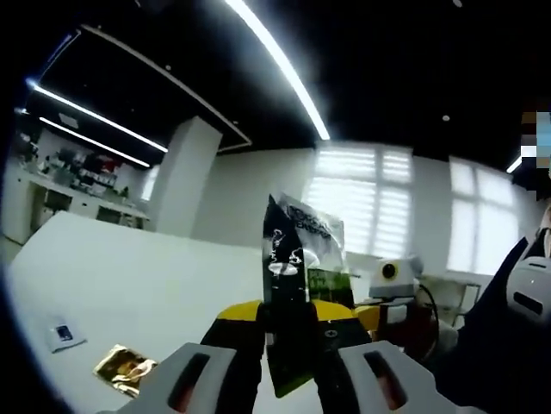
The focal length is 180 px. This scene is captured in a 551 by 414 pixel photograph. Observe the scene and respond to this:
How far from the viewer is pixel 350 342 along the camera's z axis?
0.187 feet

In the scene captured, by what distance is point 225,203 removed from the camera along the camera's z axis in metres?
3.500

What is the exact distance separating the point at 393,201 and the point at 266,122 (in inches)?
95.96

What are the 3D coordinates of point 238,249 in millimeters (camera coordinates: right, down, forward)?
(-353, 242, 1355)

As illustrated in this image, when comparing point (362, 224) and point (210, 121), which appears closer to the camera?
point (362, 224)

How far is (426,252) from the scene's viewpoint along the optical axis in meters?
1.902

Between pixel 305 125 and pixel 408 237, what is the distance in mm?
2383

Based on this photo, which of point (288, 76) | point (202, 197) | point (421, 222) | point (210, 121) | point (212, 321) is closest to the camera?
point (212, 321)

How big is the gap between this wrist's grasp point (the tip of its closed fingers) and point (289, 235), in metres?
0.039

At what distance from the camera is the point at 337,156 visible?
2789 mm

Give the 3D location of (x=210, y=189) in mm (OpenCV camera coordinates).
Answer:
(-1640, -640, 3802)

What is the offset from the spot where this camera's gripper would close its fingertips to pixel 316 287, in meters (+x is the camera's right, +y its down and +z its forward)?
(0.030, 0.008, 0.019)

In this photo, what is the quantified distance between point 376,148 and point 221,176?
3.116 meters

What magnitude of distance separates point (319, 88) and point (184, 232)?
9.761 ft

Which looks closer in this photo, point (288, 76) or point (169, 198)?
point (288, 76)

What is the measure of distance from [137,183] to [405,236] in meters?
6.666

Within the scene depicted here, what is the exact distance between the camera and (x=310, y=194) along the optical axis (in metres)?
2.833

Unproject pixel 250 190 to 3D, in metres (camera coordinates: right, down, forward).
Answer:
(-0.630, -0.517, 3.320)

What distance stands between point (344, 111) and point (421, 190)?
5.322 ft

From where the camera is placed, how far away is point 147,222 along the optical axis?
2409 millimetres

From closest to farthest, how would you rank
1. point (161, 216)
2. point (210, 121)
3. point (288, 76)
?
1. point (288, 76)
2. point (161, 216)
3. point (210, 121)

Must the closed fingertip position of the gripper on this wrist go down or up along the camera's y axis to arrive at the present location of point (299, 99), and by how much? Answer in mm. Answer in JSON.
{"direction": "up", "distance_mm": 1453}

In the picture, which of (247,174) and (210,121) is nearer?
(210,121)

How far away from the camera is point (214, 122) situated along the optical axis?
2.887 m

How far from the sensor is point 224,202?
3526 mm

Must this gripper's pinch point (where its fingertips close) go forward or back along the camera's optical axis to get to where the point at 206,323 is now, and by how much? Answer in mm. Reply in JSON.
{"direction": "forward", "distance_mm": 111}

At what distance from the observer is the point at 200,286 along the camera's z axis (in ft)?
1.278
